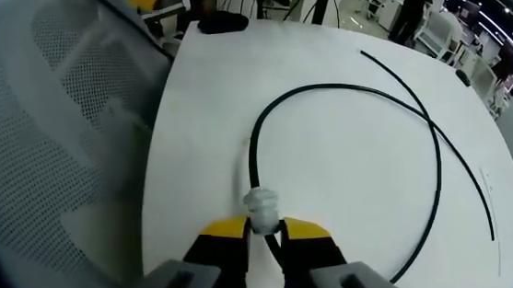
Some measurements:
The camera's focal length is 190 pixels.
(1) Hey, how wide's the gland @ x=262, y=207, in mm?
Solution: Probably around 21 mm.
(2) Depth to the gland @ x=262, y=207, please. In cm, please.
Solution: 11.8 cm.
